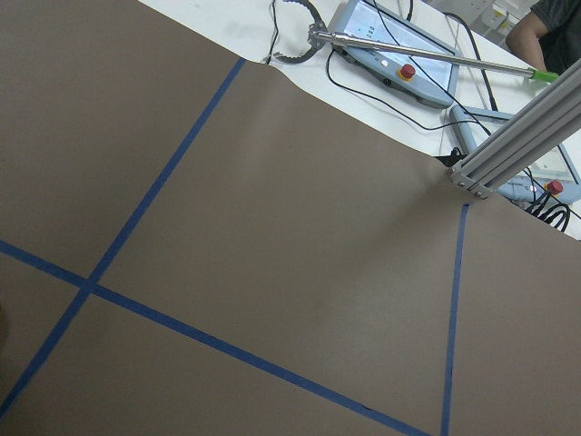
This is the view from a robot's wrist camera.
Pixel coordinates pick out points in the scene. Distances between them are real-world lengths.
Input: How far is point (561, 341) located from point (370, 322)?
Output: I'd say 300mm.
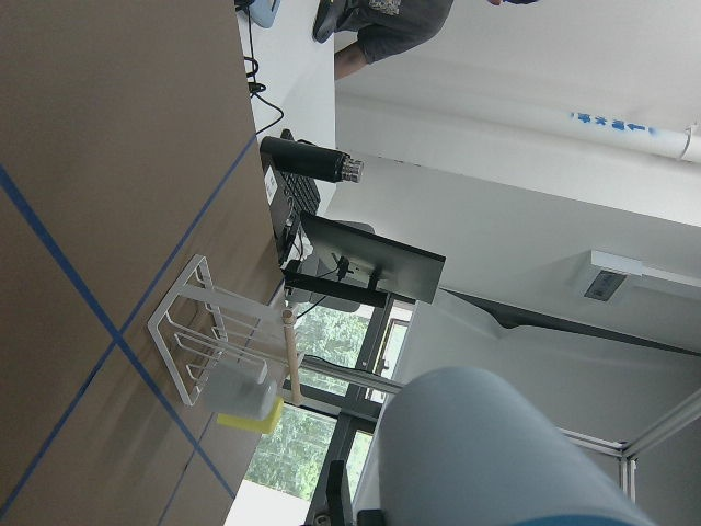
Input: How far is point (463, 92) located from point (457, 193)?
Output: I'd say 498mm.
